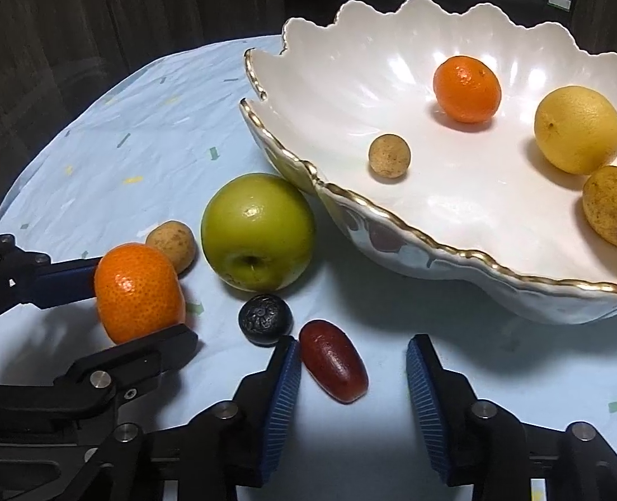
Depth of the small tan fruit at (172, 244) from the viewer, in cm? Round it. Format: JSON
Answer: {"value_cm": 15}
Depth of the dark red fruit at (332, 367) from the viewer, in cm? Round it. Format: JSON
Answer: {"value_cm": 11}
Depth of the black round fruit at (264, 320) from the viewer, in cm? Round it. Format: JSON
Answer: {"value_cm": 13}
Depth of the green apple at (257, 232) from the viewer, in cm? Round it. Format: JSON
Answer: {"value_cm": 12}
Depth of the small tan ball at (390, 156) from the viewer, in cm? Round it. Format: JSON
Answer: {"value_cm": 16}
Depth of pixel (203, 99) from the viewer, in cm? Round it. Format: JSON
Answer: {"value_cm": 27}
